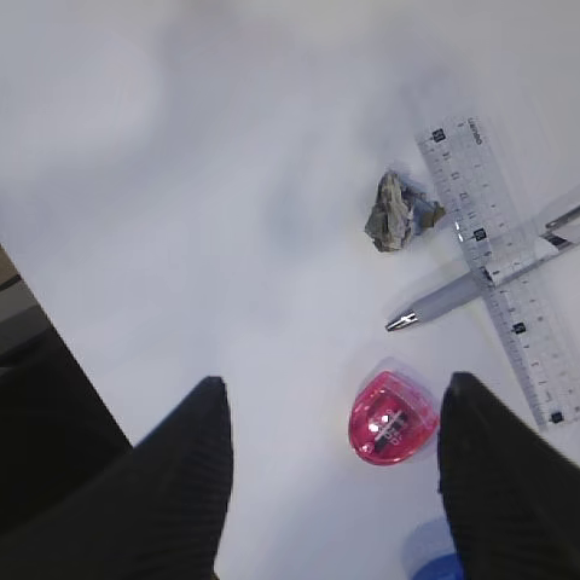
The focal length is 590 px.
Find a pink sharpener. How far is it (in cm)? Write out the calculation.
Position in the image: (394, 417)
Edges: (357, 396), (423, 448)
Apparent size = √((423 − 357)² + (448 − 396)²) = 84 px
Physical size ≈ 4.0 cm
Depth = focal length × physical size ÷ apparent size = 590 × 4.0 ÷ 84 = 28.1 cm
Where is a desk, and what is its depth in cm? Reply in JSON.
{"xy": [191, 145], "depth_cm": 30.6}
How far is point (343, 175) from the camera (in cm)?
29.8
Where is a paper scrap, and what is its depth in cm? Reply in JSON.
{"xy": [399, 210], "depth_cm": 27.9}
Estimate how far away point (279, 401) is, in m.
0.309
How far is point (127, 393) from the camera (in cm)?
31.8
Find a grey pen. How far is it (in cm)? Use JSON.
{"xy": [531, 253], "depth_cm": 28.2}
